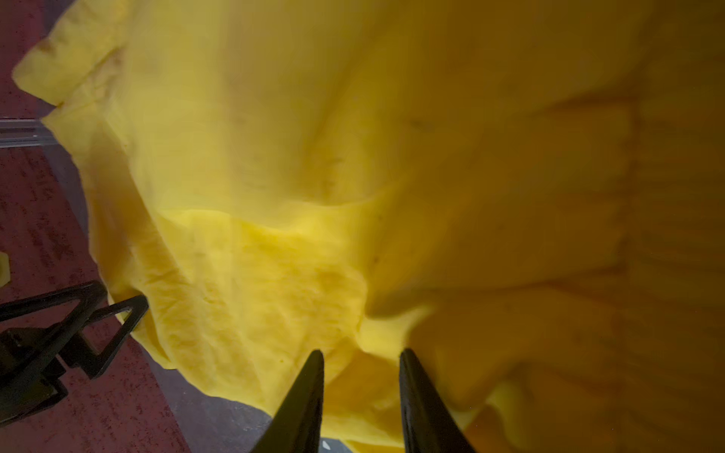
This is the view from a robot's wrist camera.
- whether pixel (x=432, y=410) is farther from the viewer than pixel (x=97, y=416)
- No
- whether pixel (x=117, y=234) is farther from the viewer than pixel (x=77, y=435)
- No
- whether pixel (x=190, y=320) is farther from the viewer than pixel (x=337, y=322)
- Yes
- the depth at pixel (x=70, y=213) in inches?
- About 20.6 in
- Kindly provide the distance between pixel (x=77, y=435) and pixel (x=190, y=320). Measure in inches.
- About 21.5 in
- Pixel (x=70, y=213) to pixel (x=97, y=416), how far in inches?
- About 15.2 in
